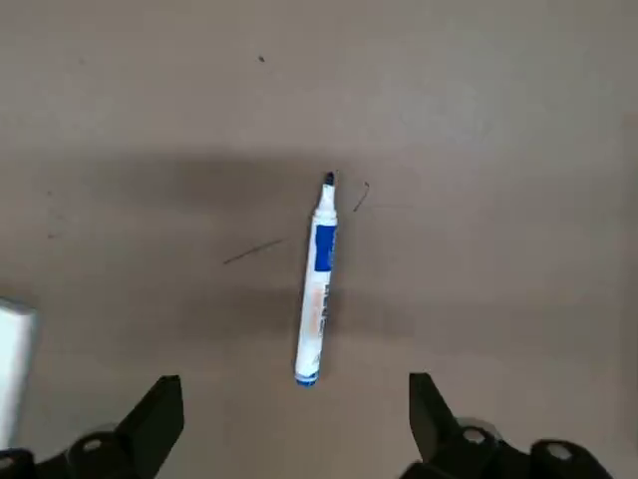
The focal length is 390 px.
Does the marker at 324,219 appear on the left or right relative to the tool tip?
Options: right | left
right
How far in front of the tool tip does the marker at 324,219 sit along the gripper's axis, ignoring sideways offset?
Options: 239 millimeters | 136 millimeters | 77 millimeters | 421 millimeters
77 millimeters
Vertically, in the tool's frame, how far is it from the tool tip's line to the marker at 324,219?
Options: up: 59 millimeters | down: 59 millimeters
up: 59 millimeters
